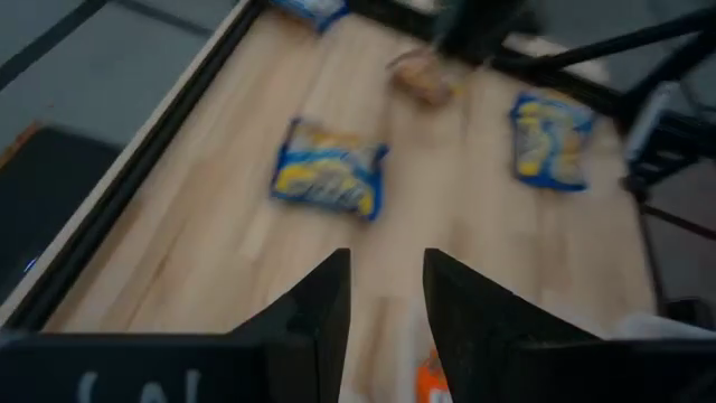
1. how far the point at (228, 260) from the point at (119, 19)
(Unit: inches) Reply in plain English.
I get 72.4 inches.
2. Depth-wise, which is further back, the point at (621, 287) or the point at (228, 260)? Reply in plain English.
The farther one is the point at (621, 287).
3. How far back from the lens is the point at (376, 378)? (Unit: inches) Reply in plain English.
I'd say 14.9 inches.
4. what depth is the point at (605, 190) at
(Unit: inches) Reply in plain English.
24.9 inches from the camera.
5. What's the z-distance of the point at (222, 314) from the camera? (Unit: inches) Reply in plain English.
It's about 14.5 inches away.
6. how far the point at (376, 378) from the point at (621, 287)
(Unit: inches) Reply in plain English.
roughly 16.1 inches
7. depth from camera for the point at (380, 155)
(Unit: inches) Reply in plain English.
It's roughly 19.3 inches from the lens.
